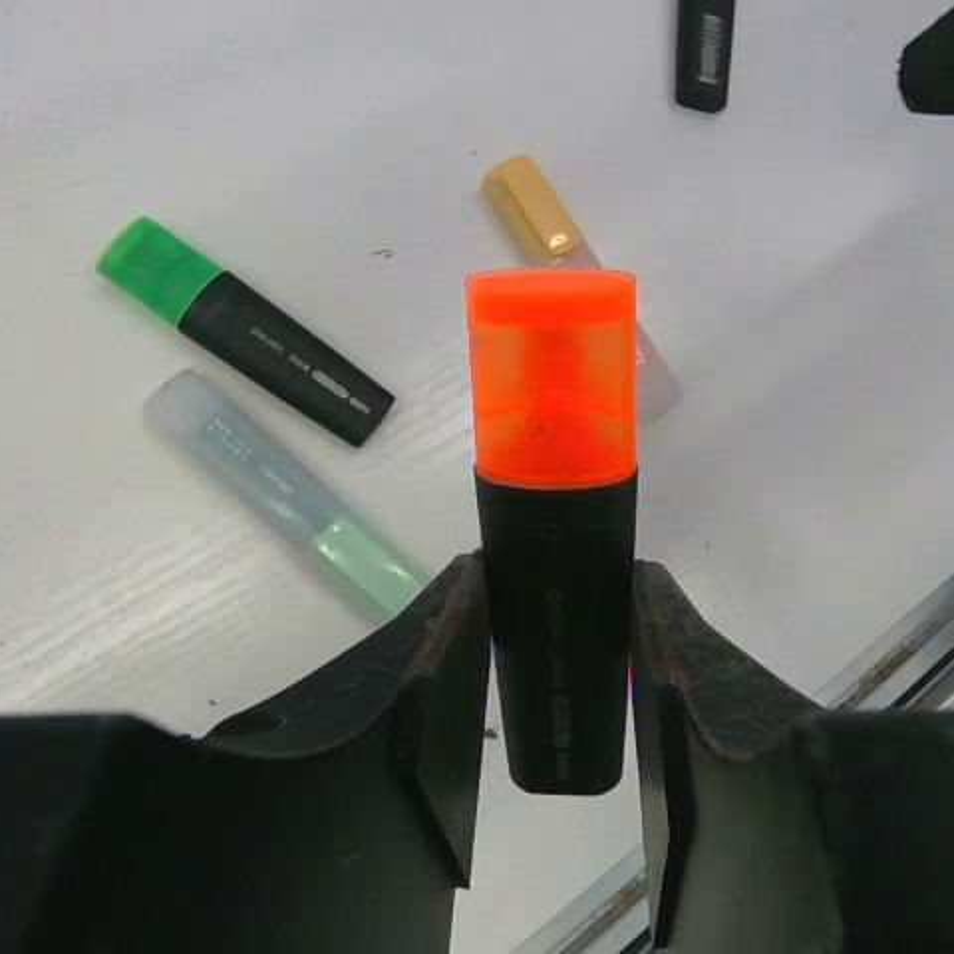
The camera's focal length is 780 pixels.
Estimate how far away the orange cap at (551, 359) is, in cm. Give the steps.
Physical size ≈ 3.3 cm
Edge pixels: (551, 271), (551, 487)
Size in pixels = 487 - 271 = 216 px
Depth = focal length * physical size / size in pixels = 780 * 3.3 / 216 = 11.9 cm
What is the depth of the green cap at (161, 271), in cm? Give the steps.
Physical size ≈ 3.1 cm
Edge pixels: (115, 239), (195, 295)
Size in pixels = sqrt((195 - 115)^2 + (295 - 239)^2) = 98 px
Depth = focal length * physical size / size in pixels = 780 * 3.1 / 98 = 24.7 cm
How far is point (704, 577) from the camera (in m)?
0.315
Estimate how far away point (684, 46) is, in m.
0.338
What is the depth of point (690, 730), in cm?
7.1
